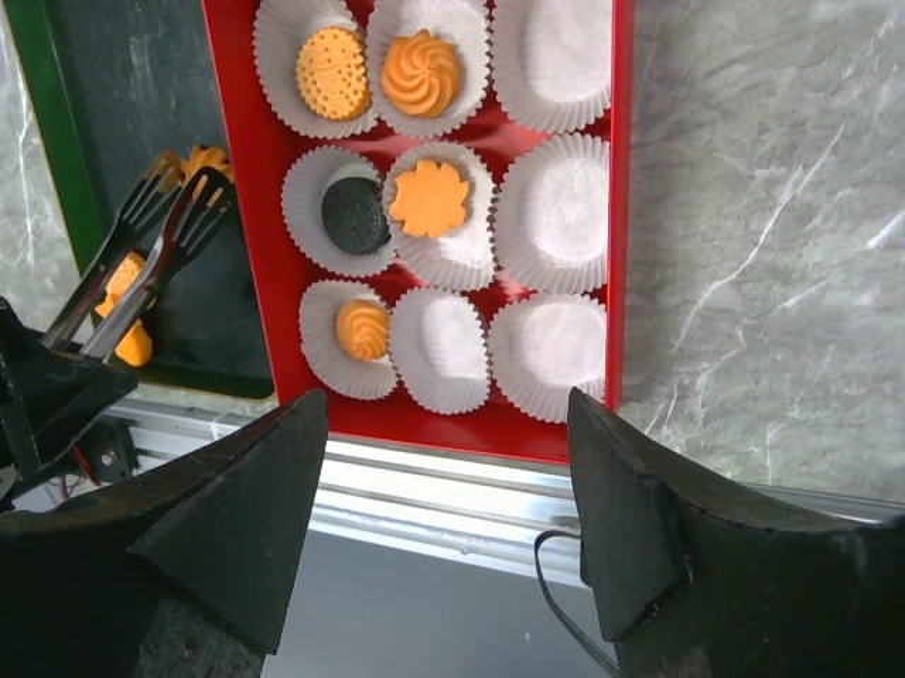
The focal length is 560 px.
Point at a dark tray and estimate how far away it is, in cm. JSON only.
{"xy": [118, 71], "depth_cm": 37.5}
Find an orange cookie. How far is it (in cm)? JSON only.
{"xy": [331, 78], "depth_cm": 30.8}
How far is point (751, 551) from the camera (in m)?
0.051
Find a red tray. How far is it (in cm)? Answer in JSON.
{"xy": [265, 147], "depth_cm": 31.4}
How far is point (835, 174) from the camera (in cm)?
25.6
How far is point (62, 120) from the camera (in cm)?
39.6
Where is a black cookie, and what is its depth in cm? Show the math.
Location: (354, 218)
Edges: (344, 178), (362, 254)
Apparent span = sqrt((362 - 344)**2 + (254 - 178)**2) = 78 px
Actual span ~ 4.6 cm
Distance = focal length * actual span / apparent span = 560 * 4.6 / 78 = 33.0 cm
